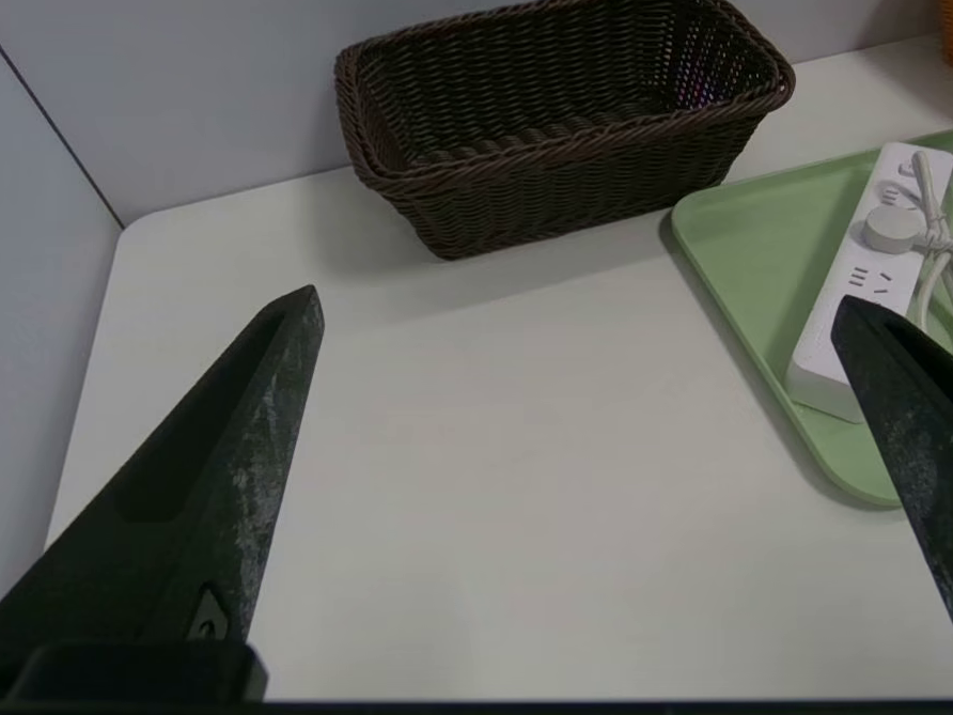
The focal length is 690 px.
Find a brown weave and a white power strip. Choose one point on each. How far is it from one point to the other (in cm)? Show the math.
Brown weave: at (545, 114), depth ≈ 59.5 cm
White power strip: at (872, 275), depth ≈ 41.0 cm
Difference in the image plane ≈ 24.4 cm
Depth difference = 59.5 − 41.0 = 18.5 cm
Total distance = √(difference in the image plane² + depth difference²) = √(24.4² + 18.5²) = 30.6 cm
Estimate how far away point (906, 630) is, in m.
0.31
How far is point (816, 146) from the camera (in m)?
0.56
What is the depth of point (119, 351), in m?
0.49
